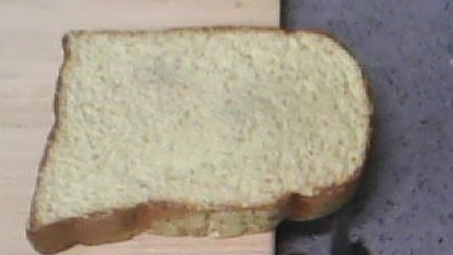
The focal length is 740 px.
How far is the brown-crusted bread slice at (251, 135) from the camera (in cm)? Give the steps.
Physical size: about 13.9 cm
Opposite edges: (47, 143), (370, 131)
Size in pixels = sqrt((370 - 47)^2 + (143 - 131)^2) = 323 px
Depth = focal length * physical size / size in pixels = 740 * 13.9 / 323 = 31.8 cm
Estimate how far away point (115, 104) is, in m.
0.334
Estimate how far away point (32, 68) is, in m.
0.371
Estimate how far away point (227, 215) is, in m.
0.299
